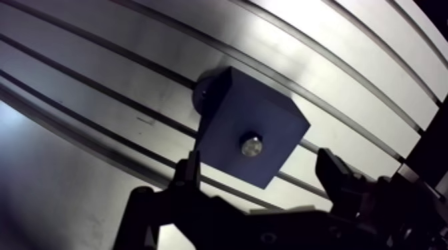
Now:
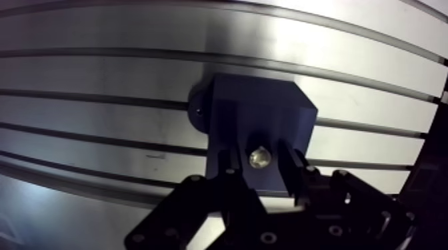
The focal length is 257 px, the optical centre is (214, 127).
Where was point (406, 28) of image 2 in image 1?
[397, 91]
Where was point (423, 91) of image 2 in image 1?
[393, 148]
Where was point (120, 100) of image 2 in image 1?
[134, 57]
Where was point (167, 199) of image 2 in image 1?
on the gripper
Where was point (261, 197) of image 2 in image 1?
[223, 191]
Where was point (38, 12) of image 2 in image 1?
out of view
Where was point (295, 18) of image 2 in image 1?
[313, 47]
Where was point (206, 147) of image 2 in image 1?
[196, 129]
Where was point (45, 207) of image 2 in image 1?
[13, 135]
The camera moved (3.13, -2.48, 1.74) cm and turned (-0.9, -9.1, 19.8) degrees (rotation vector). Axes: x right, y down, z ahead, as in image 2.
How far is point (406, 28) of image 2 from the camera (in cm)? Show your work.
Same point in image 1: (397, 91)
Lens distortion: too large to triangulate
Depth ≈ 19.5 cm
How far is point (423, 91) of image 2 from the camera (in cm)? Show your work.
Same point in image 1: (393, 148)
Lens distortion: too large to triangulate
Depth ≈ 22.3 cm
